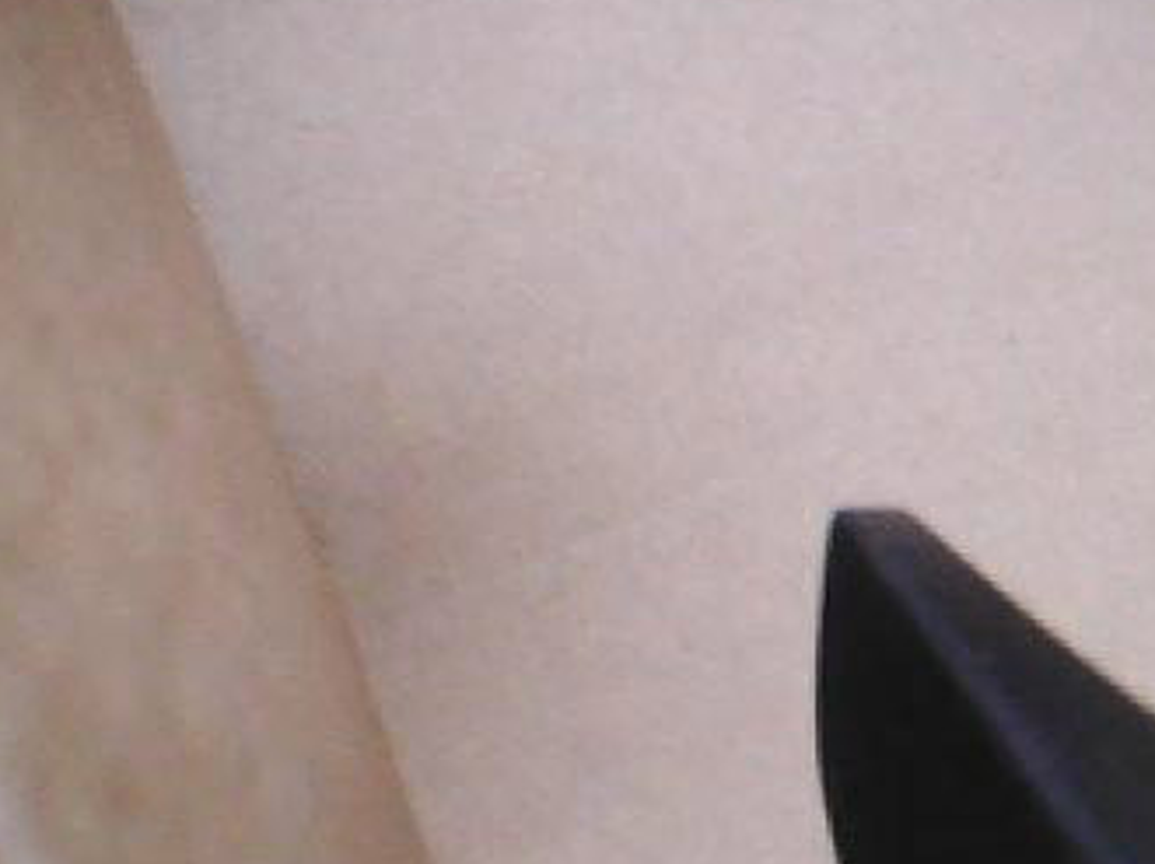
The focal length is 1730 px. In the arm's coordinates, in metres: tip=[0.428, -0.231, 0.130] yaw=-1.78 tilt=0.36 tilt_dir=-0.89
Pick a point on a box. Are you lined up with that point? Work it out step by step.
Box: at (446, 40)
Spot straight below the gripper: (354, 483)
Error right in the image ≈ 0.010 m
Error up in the image ≈ 0.043 m
Image right, in the arm's axes = (cos(yaw), sin(yaw)) = (cos(-1.78), sin(-1.78)) = (-0.208, -0.978)
Image up, in the arm's axes = (-sin(yaw), cos(yaw)) = (0.978, -0.208)
Move = error right · image right + error up · image up = 0.010 · (-0.208, -0.978) + 0.043 · (0.978, -0.208) = (0.040, -0.019) m
Target = tip + move = (0.428, -0.231) + (0.040, -0.019) = (0.468, -0.250) m
Length of the move = √(0.040² + (-0.019)²) = 0.044 m
Lined up (within 0.02 m)? 0.044 ≥ 0.02, so no
